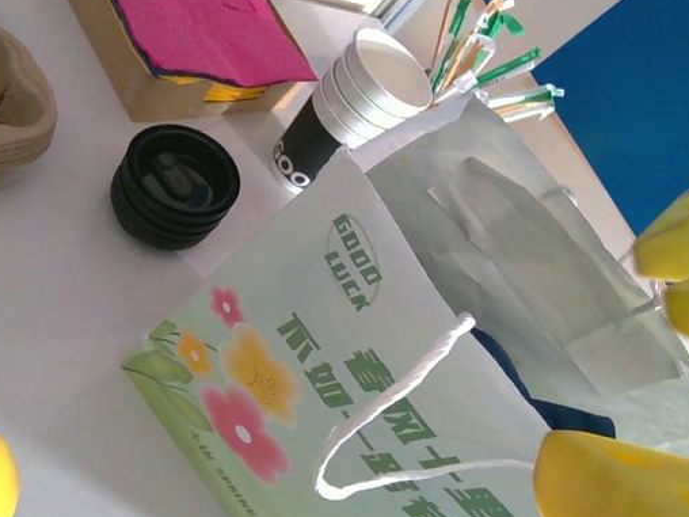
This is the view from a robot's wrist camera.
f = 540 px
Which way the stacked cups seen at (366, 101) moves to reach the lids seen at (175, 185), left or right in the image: left.
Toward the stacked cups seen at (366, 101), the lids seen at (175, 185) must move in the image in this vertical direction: up.
